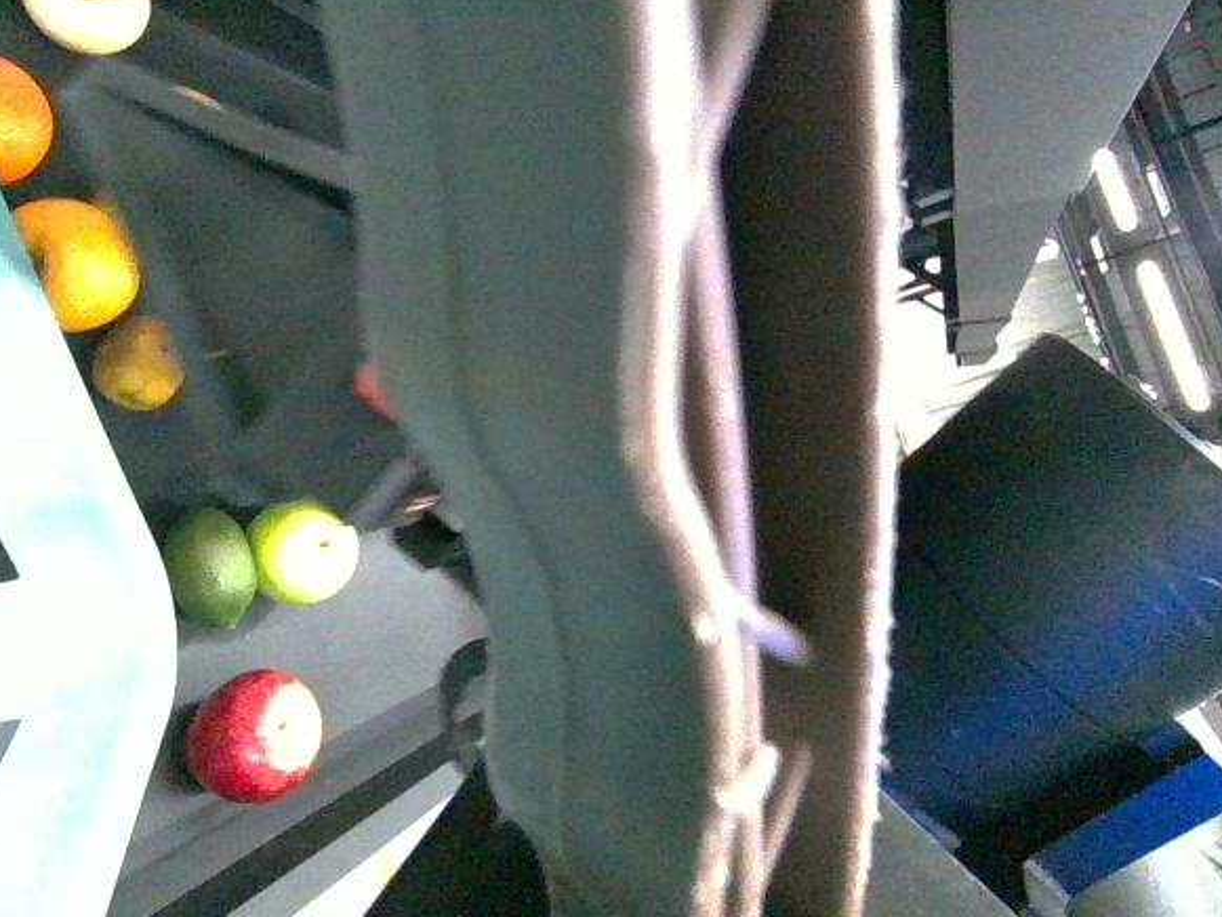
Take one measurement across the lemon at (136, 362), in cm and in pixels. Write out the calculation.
Real span ~ 5.4 cm
Opposite edges: (107, 333), (170, 396)
Span in the image = sqrt((170 - 107)**2 + (396 - 333)**2) = 89 px
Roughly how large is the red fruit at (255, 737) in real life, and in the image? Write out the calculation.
Real span ~ 7.7 cm
Opposite edges: (212, 694), (300, 781)
Span in the image = sqrt((300 - 212)**2 + (781 - 694)**2) = 124 px
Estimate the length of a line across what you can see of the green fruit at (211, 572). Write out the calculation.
Real span ~ 7.9 cm
Opposite edges: (194, 510), (227, 627)
Span in the image = sqrt((227 - 194)**2 + (627 - 510)**2) = 122 px
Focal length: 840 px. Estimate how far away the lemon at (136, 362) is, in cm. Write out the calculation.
Depth = focal length * real span / span in the image = 840 * 5.4 / 89 = 51.0 cm
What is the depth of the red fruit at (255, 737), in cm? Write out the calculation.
Depth = focal length * real span / span in the image = 840 * 7.7 / 124 = 52.2 cm
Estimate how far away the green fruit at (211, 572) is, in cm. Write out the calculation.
Depth = focal length * real span / span in the image = 840 * 7.9 / 122 = 54.4 cm
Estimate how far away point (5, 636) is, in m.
0.217
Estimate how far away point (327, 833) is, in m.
0.576
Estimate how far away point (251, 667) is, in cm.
57.9
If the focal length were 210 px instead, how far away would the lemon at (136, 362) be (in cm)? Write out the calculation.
Depth = focal length * real span / span in the image = 210 * 5.4 / 89 = 12.7 cm
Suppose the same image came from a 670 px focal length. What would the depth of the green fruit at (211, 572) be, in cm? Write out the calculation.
Depth = focal length * real span / span in the image = 670 * 7.9 / 122 = 43.4 cm
